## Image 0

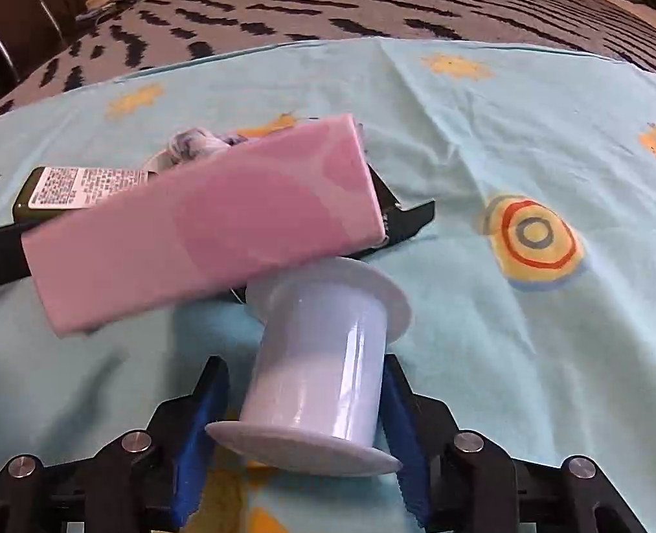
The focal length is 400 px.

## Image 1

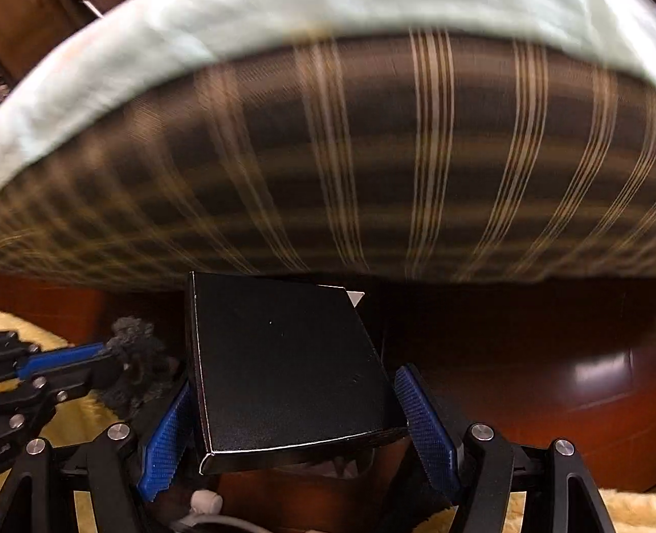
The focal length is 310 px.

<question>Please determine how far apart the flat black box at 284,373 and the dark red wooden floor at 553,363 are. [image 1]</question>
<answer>54.7 cm</answer>
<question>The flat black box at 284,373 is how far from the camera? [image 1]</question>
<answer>9.9 cm</answer>
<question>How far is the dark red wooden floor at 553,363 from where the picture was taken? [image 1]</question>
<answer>42.8 cm</answer>
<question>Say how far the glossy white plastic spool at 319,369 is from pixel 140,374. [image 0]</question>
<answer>8.1 cm</answer>
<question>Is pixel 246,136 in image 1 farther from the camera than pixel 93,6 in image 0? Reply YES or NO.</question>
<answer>NO</answer>
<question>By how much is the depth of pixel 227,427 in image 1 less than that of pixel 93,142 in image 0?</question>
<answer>19.4 cm</answer>
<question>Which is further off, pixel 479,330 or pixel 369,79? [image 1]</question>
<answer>pixel 479,330</answer>
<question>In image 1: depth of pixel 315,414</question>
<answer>9.1 cm</answer>
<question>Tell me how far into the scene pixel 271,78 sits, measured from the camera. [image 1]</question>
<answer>9.9 cm</answer>
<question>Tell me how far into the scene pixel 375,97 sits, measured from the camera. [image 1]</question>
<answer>10.1 cm</answer>
